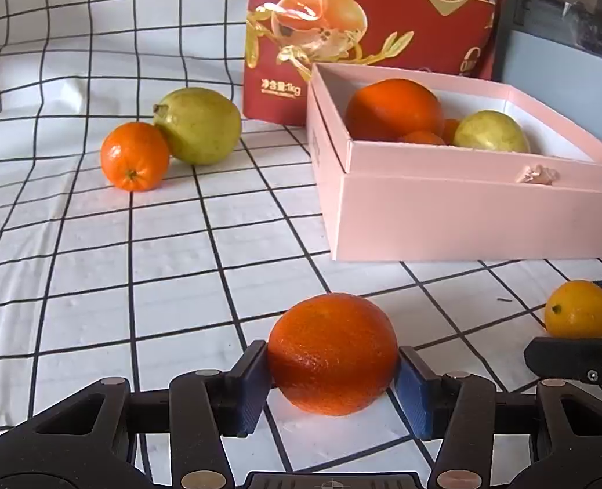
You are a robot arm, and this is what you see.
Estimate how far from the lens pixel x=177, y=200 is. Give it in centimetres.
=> The camera is 28.2 centimetres from pixel x=177, y=200.
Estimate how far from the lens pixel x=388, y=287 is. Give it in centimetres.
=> The camera is 21.7 centimetres from pixel x=388, y=287.
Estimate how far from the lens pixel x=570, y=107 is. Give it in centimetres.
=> The camera is 34.5 centimetres from pixel x=570, y=107.
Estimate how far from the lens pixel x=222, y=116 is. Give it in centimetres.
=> The camera is 29.8 centimetres from pixel x=222, y=116.
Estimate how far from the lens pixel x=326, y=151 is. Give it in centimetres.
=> The camera is 25.5 centimetres from pixel x=326, y=151.
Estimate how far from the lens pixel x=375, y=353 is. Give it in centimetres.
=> The camera is 13.1 centimetres from pixel x=375, y=353.
